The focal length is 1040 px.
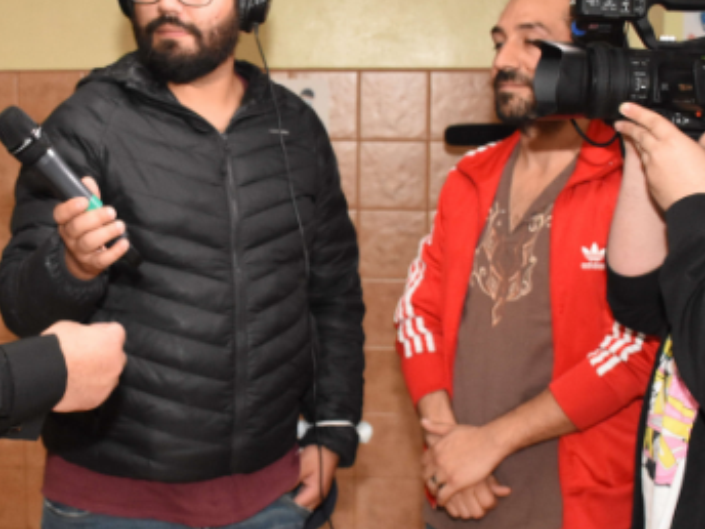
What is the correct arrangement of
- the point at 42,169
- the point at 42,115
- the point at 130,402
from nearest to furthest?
the point at 42,169, the point at 130,402, the point at 42,115

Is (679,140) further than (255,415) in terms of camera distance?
No

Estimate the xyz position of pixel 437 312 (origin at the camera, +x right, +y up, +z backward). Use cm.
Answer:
(16, -9, -208)

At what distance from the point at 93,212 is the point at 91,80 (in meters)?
0.52

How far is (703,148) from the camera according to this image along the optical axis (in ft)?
4.84

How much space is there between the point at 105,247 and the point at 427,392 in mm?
811

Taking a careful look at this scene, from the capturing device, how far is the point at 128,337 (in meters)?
1.69

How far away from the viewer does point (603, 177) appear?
73.1 inches

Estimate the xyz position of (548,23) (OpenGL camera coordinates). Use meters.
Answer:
(0.35, 0.44, -1.95)

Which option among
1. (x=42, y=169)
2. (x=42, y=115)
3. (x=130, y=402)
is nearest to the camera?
(x=42, y=169)

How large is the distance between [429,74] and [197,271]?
1928 millimetres

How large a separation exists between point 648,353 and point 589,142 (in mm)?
368

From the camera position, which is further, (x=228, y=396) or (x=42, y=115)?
(x=42, y=115)

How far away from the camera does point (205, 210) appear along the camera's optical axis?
5.72 ft

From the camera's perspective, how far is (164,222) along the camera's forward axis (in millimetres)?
1710

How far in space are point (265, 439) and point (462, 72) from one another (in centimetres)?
199

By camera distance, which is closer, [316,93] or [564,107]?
[564,107]

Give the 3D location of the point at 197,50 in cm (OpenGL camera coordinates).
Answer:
(-27, 37, -179)

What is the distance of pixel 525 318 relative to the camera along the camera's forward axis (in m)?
1.89

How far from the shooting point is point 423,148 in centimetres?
350

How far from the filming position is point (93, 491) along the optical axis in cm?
170

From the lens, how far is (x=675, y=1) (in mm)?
1564

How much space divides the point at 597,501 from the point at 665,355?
369 millimetres
